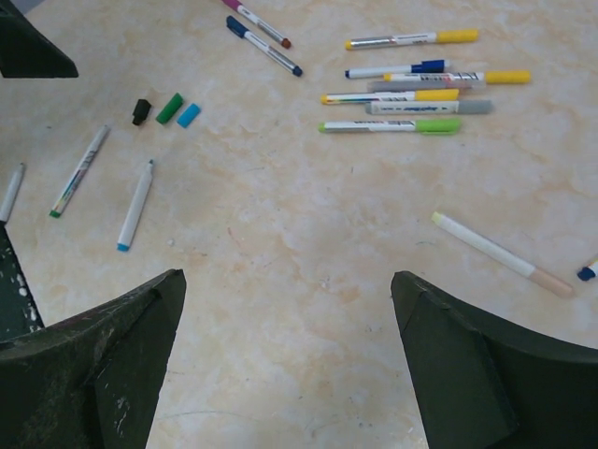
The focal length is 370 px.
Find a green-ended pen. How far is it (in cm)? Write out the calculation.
Position in the image: (441, 126)
Edge pixels: (319, 126), (459, 126)
Size in pixels = 459 - 319 = 140 px
Actual size: about 14.0 cm
Depth = focal length * actual size / size in pixels = 370 * 14.0 / 140 = 37.0 cm
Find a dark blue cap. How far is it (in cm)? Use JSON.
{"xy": [234, 23], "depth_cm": 46.4}
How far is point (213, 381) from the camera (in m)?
0.337
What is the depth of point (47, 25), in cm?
56.5
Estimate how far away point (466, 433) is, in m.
0.088
